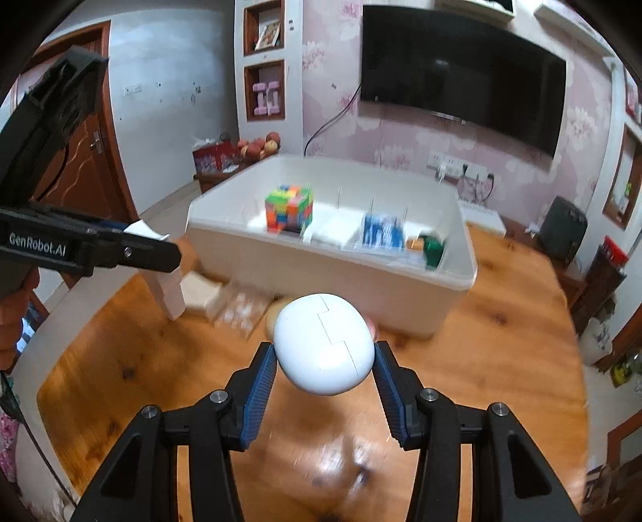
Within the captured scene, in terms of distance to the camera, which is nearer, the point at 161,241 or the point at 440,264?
the point at 161,241

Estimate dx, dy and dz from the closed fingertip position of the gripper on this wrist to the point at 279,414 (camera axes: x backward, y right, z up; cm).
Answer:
(-4.5, -3.7, -6.6)

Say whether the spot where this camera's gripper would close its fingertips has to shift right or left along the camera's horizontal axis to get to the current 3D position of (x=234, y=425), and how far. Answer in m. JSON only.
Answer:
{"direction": "left", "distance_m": 0.029}

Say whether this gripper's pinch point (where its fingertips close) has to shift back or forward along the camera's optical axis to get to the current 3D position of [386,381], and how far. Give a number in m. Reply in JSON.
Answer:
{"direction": "back", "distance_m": 0.045}

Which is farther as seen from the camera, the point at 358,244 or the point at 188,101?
the point at 188,101

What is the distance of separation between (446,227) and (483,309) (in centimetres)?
12.7

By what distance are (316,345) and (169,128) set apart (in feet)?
8.22

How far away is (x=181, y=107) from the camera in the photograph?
1.57 metres

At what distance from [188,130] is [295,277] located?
2.50m

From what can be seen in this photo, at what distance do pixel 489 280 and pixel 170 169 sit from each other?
251.8 centimetres

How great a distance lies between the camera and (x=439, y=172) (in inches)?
42.34

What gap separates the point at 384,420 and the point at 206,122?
2.78 metres

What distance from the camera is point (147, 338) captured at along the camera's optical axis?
0.705 feet

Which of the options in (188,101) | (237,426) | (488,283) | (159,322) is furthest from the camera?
(188,101)

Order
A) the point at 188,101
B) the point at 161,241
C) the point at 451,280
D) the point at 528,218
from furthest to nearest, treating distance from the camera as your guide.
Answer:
the point at 188,101 → the point at 528,218 → the point at 451,280 → the point at 161,241

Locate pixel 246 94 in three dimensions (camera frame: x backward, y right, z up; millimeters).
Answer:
(-1090, -465, 1119)

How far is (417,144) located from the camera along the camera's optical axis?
1.08m

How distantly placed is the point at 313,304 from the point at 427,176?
1.34 meters

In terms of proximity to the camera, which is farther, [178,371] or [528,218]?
[528,218]

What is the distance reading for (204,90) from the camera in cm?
168.0

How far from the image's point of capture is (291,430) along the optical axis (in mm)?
165

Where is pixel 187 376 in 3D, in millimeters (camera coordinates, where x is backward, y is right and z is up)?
(-191, -126, -84)

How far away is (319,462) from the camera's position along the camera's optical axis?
5.82 inches

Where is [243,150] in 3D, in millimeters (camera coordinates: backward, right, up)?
(-1134, -435, 712)

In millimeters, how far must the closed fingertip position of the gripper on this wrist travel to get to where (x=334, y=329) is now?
31

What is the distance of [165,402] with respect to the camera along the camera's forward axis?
0.17 m

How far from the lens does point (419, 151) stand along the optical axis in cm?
110.2
